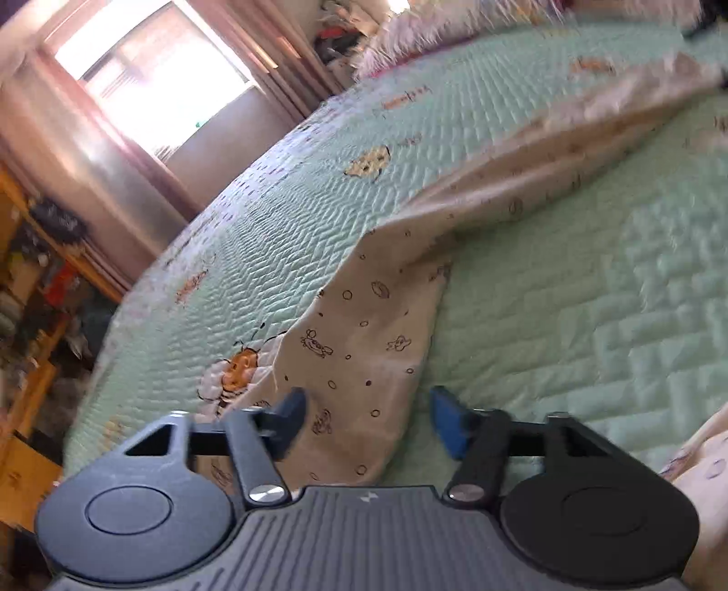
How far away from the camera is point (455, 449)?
0.307 ft

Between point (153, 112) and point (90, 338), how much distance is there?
1725 millimetres

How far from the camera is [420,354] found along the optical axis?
6.75 inches

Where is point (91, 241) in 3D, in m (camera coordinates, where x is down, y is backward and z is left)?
(-0.476, -1.624, 1.790)

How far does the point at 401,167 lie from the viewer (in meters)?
0.361

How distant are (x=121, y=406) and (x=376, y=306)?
1.657ft

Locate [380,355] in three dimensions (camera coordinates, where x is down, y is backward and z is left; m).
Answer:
(0.021, -0.176, -0.006)

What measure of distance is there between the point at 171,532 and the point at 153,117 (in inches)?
113.62

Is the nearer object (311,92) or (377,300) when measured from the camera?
(377,300)

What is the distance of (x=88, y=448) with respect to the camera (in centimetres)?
44.2

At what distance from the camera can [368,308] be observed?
0.192 metres

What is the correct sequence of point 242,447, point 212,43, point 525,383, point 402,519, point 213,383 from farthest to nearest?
1. point 212,43
2. point 213,383
3. point 525,383
4. point 242,447
5. point 402,519

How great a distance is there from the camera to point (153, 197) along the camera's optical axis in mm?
1790

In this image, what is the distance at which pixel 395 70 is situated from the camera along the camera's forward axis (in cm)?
103.6

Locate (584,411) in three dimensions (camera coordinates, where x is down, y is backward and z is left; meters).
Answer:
(0.038, -0.112, -0.086)

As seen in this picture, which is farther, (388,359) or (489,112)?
(489,112)

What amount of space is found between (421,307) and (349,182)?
0.295 metres

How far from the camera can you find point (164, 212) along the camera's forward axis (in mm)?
1858

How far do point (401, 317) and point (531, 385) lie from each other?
0.081m

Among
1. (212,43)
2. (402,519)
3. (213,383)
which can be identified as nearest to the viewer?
(402,519)

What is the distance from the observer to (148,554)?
3.7cm

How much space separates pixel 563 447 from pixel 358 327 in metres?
0.132

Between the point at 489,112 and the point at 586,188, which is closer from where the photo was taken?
the point at 586,188
